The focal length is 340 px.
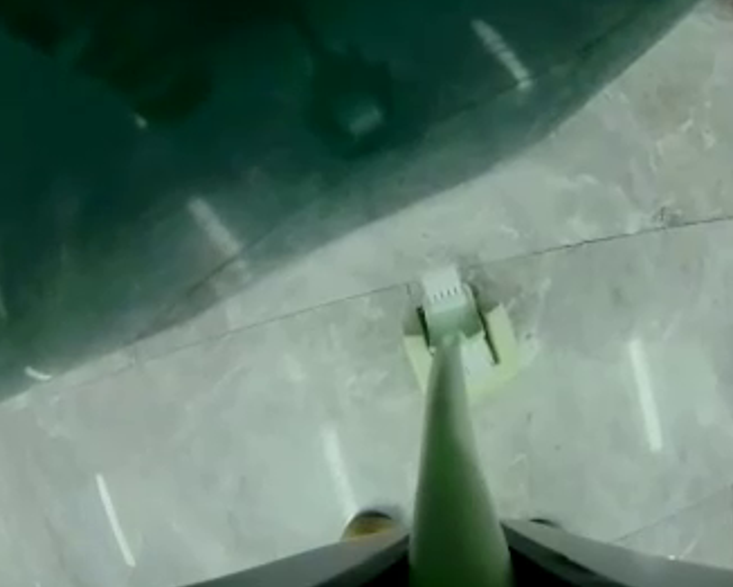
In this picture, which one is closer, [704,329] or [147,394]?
[704,329]

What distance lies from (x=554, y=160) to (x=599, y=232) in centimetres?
11.2

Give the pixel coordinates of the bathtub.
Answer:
(196, 41)

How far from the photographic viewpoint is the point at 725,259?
1.044 ft

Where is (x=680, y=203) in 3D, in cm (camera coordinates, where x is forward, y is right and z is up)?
(34.7, 42.2, 14.9)

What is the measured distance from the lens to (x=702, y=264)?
32.6cm

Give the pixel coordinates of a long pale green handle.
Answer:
(459, 450)

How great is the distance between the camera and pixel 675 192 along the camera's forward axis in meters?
0.350

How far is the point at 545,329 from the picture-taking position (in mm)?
357

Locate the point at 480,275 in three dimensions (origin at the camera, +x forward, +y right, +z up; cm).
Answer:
(38.3, 13.0, 2.4)

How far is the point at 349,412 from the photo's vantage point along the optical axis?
38.8cm

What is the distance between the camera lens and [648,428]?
308 mm

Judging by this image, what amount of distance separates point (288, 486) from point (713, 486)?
59.9 cm

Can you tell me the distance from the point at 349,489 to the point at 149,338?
33.8 centimetres

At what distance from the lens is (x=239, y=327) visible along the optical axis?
0.433 meters

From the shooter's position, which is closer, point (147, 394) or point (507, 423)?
point (507, 423)

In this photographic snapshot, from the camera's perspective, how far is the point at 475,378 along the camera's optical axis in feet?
0.931

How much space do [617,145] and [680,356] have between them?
30.9cm
